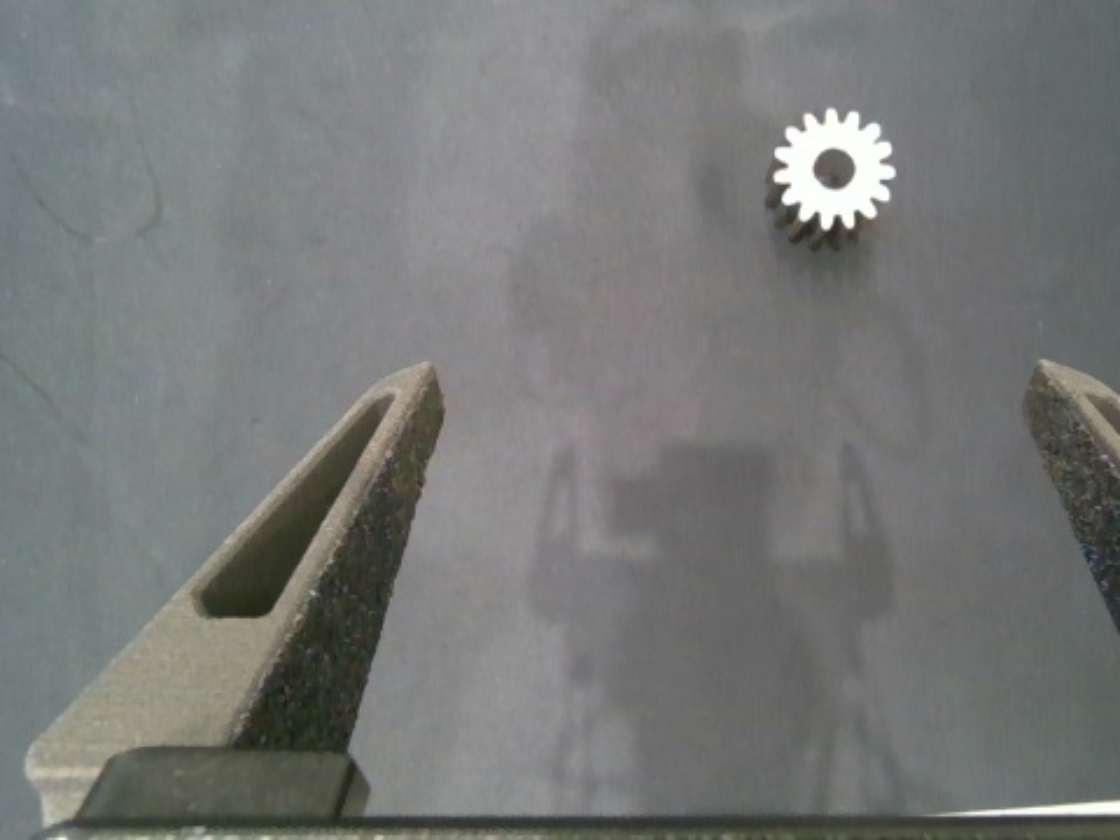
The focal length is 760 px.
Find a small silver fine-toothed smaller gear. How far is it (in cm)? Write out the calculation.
Pixel: (831, 173)
Opposite edges: (809, 242), (852, 114)
Span in pixels = sqrt((852 - 809)^2 + (242 - 114)^2) = 135 px
Real span: about 4.5 cm
Distance = focal length * real span / span in pixels = 760 * 4.5 / 135 = 25.3 cm
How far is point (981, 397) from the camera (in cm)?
28.2
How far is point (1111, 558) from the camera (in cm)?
10.0
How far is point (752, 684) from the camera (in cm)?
27.9
